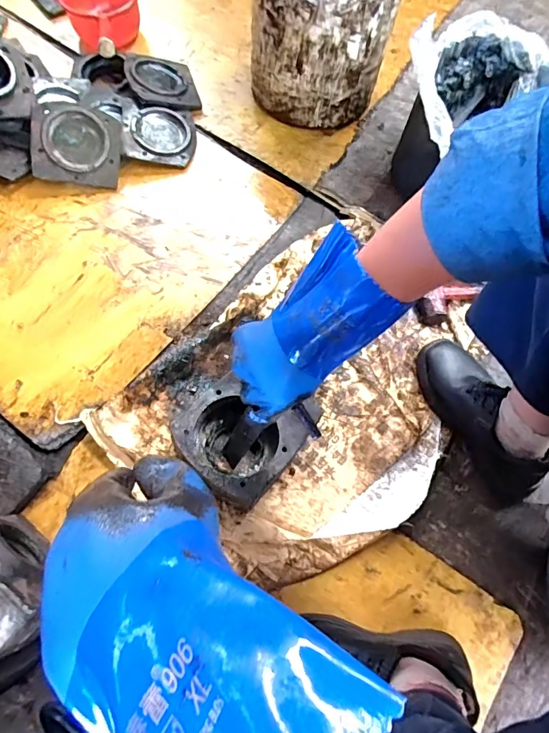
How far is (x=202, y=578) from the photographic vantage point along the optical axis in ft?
0.585

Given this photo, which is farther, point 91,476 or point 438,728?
point 91,476

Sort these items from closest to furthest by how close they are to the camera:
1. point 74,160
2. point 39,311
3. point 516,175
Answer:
point 516,175, point 39,311, point 74,160

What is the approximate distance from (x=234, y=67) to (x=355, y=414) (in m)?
0.846

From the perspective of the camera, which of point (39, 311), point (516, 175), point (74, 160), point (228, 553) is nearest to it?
point (516, 175)

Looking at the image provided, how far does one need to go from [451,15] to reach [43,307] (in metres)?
1.151

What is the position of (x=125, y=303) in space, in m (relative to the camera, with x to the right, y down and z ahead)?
(-0.266, -0.113, 0.778)

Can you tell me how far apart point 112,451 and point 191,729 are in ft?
1.788

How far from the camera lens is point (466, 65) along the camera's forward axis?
0.794 metres

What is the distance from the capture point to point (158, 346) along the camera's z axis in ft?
2.443

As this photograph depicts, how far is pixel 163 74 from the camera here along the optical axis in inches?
37.27

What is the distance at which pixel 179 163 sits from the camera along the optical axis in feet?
2.929

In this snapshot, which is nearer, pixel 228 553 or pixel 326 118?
pixel 228 553

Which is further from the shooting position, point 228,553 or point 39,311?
point 39,311

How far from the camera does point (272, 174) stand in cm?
88.5

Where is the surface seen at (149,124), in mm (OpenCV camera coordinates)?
(-257, -496, 893)

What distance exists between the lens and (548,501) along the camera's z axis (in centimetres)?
67.5

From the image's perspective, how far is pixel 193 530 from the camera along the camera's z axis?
0.686 ft

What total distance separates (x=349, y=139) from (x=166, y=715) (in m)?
0.994

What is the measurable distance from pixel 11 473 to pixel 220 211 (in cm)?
58.5

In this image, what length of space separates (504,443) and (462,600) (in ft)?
0.743

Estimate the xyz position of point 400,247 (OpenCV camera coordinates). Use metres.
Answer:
(0.097, -0.091, 0.335)

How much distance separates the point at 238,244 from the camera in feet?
2.735
